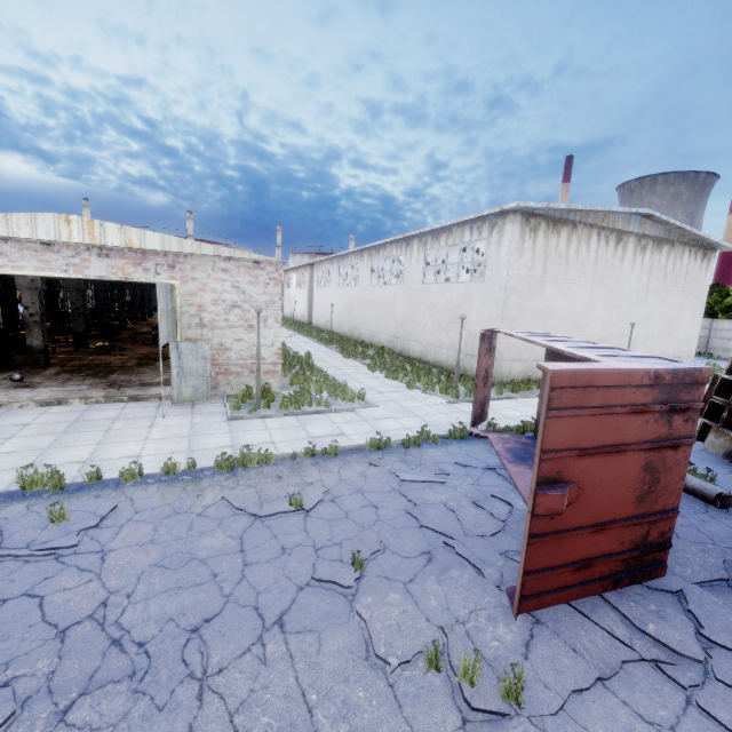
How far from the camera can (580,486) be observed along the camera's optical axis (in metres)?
4.44

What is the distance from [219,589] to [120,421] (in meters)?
7.77

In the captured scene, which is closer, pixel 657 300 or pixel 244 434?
pixel 244 434

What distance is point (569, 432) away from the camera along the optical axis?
4.22 metres

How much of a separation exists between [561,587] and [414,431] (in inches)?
250

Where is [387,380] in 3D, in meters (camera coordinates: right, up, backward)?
(1.03, -0.69, -17.75)

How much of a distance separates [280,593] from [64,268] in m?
11.9

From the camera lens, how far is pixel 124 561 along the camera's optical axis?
5.13 metres

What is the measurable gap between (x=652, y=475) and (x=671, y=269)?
2236 centimetres

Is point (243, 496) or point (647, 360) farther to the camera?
point (243, 496)

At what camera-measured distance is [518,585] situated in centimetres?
437

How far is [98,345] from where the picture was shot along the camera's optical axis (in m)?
20.9

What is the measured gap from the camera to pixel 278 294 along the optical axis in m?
13.8

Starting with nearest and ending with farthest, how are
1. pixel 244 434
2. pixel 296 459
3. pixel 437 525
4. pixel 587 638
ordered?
pixel 587 638 < pixel 437 525 < pixel 296 459 < pixel 244 434

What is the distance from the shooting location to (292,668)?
3.77 metres

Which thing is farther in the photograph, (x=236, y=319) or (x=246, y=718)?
(x=236, y=319)

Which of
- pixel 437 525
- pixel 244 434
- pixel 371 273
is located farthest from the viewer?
pixel 371 273

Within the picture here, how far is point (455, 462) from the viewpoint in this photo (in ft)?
28.8

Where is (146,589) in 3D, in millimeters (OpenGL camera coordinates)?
(-2789, -2847, -4660)

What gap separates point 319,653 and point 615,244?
22005 mm

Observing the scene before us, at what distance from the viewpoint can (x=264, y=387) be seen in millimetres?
13367

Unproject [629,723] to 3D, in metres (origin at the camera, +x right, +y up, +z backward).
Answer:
(2.47, -3.35, -3.43)

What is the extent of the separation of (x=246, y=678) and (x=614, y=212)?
2217 cm
